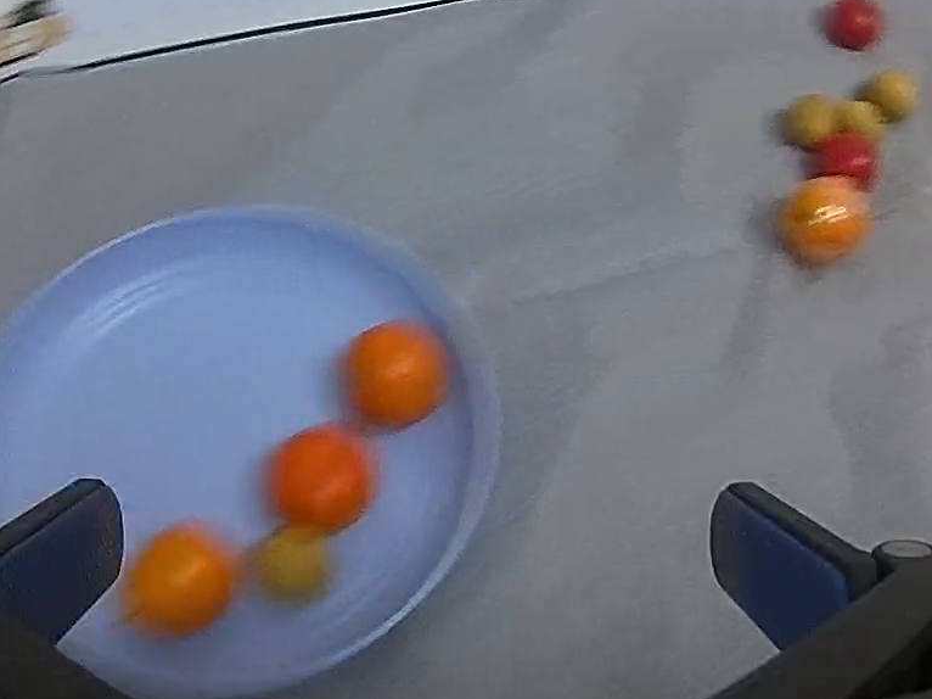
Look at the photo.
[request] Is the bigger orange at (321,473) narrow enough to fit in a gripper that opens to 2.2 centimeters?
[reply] no
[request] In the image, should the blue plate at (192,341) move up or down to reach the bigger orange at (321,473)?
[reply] down
